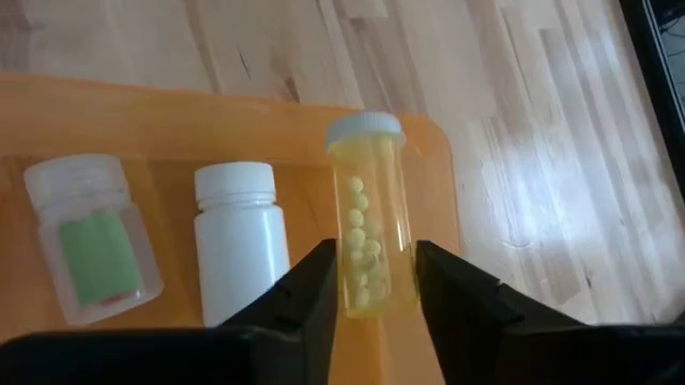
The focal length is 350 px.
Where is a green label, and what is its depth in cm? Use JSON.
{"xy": [92, 251], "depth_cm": 12.9}
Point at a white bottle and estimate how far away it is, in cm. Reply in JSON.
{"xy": [241, 241], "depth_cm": 14.6}
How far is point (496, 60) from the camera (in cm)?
30.2
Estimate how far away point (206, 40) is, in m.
0.19
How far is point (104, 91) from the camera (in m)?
0.17
